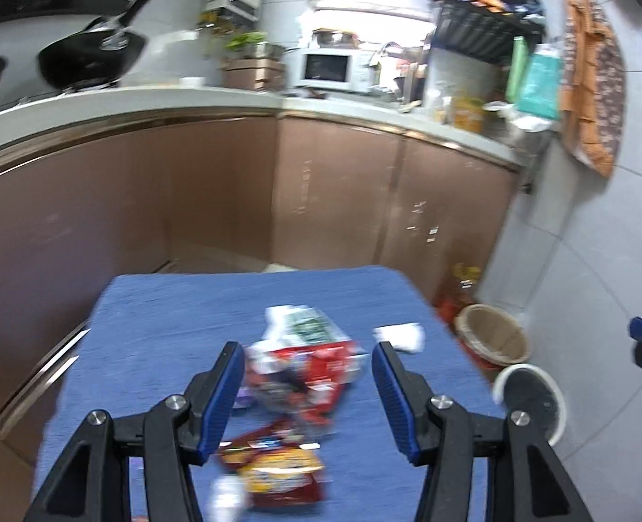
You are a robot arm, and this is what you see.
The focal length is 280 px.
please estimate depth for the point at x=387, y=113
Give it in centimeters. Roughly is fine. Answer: 85
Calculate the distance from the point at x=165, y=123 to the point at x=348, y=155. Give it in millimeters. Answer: 654
